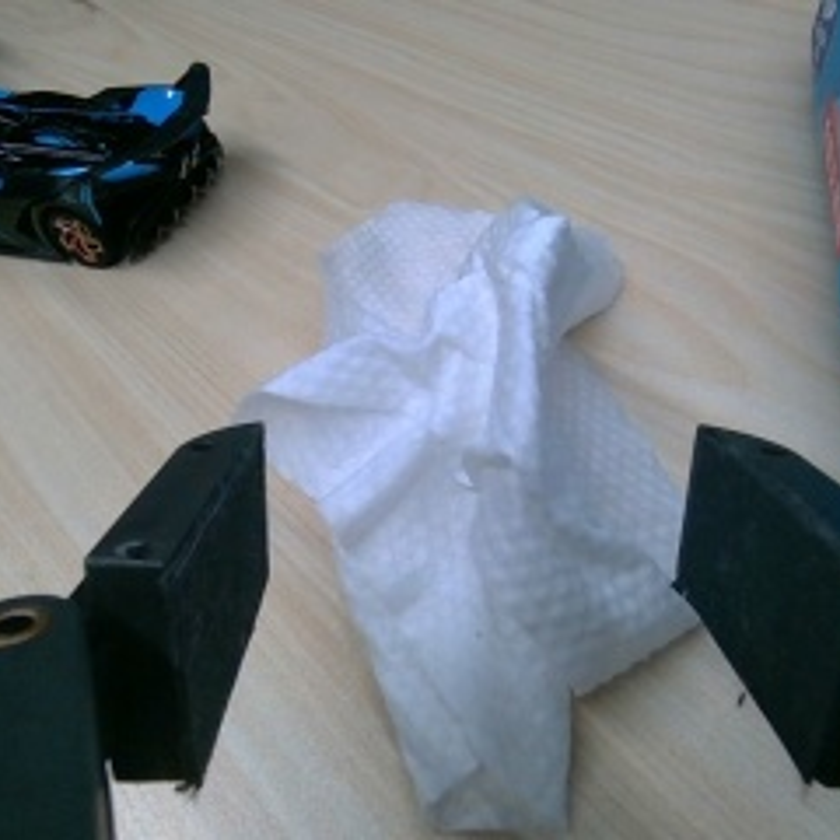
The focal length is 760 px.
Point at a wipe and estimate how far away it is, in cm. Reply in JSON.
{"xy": [558, 561], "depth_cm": 12.2}
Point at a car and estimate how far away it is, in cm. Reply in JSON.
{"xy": [54, 176], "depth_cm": 22.9}
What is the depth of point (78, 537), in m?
0.17
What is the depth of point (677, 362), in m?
0.18
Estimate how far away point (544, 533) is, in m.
0.12
